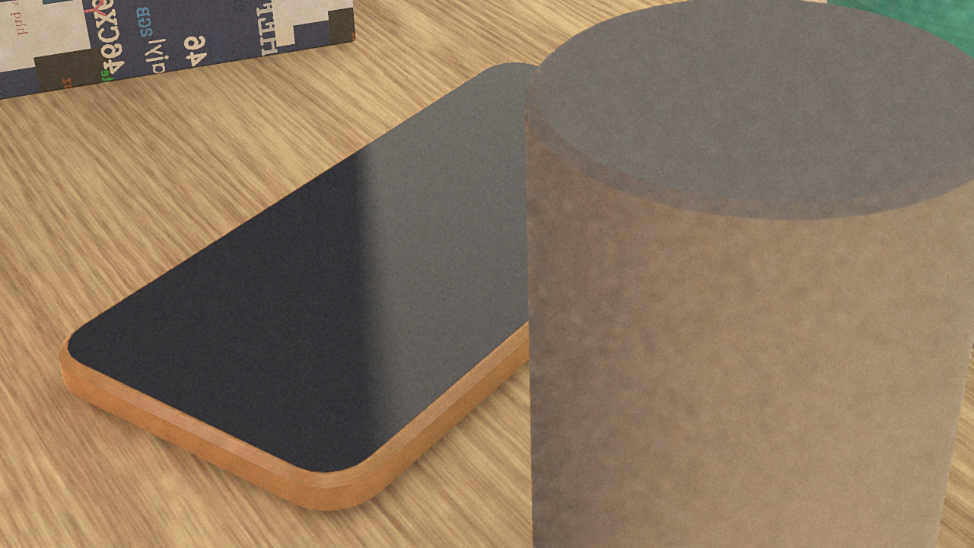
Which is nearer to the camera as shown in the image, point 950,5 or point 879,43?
point 879,43

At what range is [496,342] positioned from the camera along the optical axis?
275 mm

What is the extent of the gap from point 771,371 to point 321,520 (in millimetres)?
102

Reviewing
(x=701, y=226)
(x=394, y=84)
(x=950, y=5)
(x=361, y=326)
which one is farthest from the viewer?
(x=394, y=84)

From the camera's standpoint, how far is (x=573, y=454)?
0.638ft

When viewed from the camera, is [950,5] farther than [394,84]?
No

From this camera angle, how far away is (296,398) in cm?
26.2

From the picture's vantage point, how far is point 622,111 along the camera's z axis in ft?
0.589

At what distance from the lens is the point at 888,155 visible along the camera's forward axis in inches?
6.63

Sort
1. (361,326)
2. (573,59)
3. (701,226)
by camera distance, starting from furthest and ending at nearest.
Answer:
(361,326)
(573,59)
(701,226)

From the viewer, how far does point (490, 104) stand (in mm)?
356

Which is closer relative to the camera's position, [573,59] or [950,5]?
[573,59]

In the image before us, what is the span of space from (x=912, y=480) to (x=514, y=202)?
14.3 cm

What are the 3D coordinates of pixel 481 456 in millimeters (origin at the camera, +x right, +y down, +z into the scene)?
(-1, 32, 260)

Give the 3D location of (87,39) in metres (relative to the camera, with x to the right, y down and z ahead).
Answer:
(-0.103, -0.061, 0.384)

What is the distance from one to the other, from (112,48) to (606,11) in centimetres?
13.7

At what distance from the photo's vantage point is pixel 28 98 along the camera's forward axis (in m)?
0.386

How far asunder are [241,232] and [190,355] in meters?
0.043

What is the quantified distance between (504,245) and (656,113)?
126 millimetres

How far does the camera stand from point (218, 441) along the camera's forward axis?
25.5 centimetres

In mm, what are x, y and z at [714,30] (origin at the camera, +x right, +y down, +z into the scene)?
(30, -33, 199)

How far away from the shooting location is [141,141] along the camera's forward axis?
0.363 meters

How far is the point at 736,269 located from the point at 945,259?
0.025m
